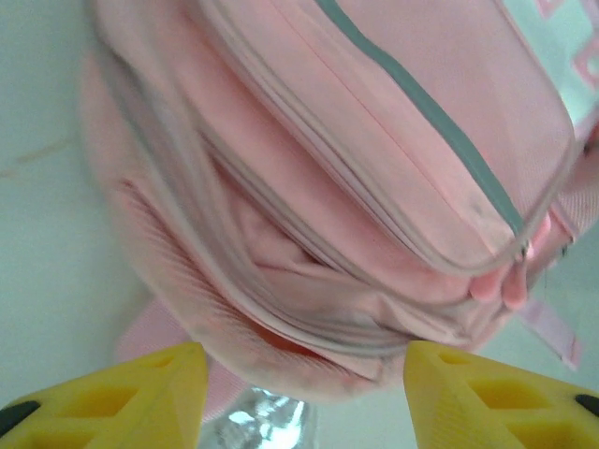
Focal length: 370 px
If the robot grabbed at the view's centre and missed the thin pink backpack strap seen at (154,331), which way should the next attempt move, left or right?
left

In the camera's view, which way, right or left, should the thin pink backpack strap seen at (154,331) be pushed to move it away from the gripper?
left

